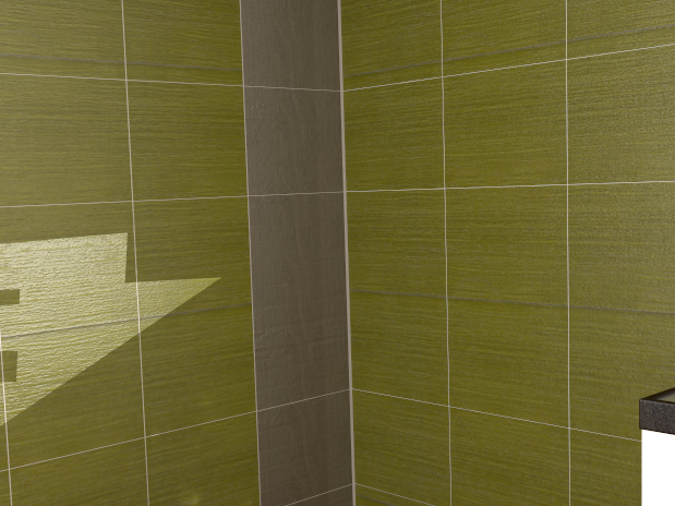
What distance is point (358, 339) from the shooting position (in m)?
4.08

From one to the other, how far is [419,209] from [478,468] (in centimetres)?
101

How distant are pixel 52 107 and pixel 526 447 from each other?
2.03 m

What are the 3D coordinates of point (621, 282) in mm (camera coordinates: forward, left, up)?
(3218, -919, -99)

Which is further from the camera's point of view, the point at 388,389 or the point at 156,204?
the point at 388,389

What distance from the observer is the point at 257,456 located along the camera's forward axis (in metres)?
3.76

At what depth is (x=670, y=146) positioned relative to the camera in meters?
3.07

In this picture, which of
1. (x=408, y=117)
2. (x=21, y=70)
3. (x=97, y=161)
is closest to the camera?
(x=21, y=70)

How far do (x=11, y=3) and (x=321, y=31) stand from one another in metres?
1.35

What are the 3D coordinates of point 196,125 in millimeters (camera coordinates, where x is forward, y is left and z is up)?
(3515, 513, 463)

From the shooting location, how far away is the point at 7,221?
9.83 feet

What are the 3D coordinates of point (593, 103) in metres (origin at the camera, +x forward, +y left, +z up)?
(3.24, -0.83, 0.49)

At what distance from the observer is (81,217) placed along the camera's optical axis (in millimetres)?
3184

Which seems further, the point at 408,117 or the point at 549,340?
the point at 408,117

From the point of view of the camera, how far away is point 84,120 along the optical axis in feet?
10.5

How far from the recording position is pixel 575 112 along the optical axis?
3.29 meters

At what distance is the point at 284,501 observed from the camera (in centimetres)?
387

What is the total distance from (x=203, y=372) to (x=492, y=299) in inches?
43.2

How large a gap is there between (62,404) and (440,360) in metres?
1.45

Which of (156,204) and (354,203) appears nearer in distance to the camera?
(156,204)

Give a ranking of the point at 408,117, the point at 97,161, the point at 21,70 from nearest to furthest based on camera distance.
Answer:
1. the point at 21,70
2. the point at 97,161
3. the point at 408,117

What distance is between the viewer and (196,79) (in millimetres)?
3511

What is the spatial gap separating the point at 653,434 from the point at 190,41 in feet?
7.68
